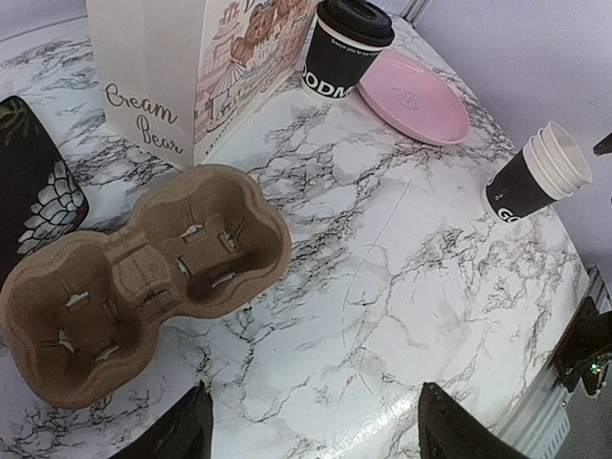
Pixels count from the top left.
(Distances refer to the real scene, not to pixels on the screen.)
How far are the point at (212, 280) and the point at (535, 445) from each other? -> Around 41.4 cm.
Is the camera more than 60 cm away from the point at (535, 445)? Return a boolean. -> False
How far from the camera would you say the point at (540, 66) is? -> Around 46.7 cm.
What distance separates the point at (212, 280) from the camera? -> Around 23.9 cm.
